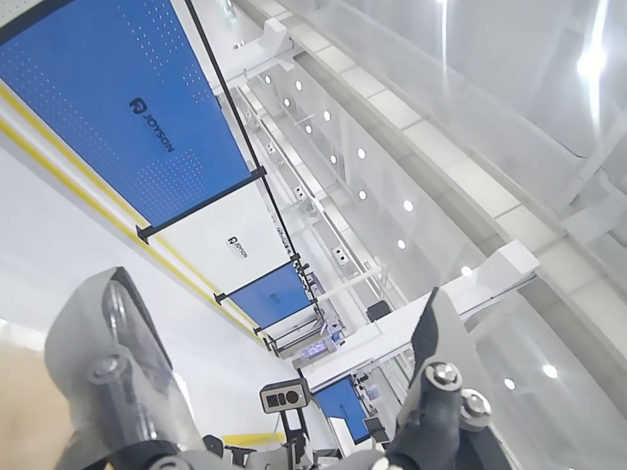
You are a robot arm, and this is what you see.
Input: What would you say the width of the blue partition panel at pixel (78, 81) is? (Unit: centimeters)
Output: Looks like 93.9 centimeters.
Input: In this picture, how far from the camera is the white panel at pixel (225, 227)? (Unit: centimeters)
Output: About 287.5 centimeters from the camera.
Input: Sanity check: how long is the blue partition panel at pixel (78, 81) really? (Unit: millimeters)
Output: around 1402 millimeters
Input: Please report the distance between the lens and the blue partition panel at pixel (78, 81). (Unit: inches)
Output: Looks like 62.7 inches.
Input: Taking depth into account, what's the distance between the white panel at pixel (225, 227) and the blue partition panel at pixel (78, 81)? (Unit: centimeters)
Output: About 153.2 centimeters, straight-line.
